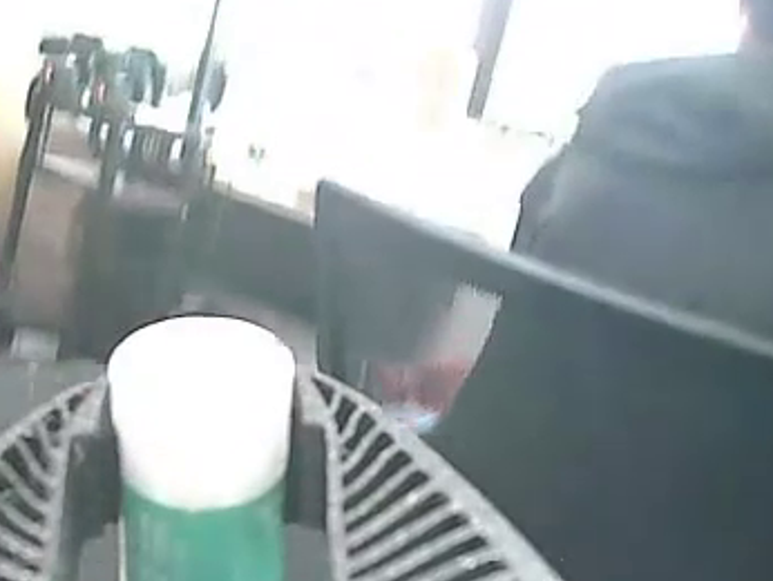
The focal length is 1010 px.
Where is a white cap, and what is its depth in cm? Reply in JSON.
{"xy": [213, 463], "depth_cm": 11.8}
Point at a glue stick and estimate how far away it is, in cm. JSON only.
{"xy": [188, 427], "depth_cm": 11.7}
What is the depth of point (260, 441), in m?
0.12
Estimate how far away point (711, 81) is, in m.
0.81
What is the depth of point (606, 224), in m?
0.82
